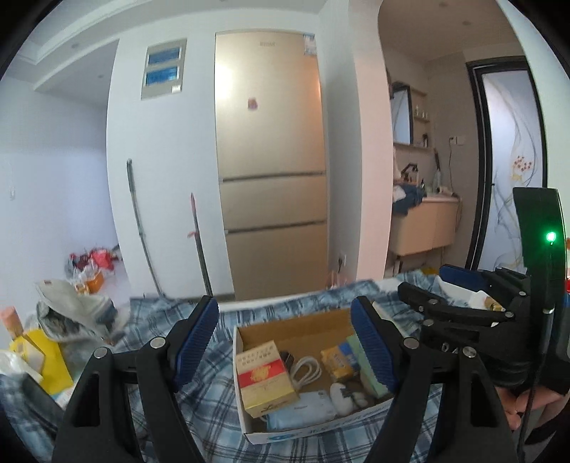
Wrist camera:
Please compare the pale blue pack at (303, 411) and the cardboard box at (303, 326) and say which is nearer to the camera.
The pale blue pack.
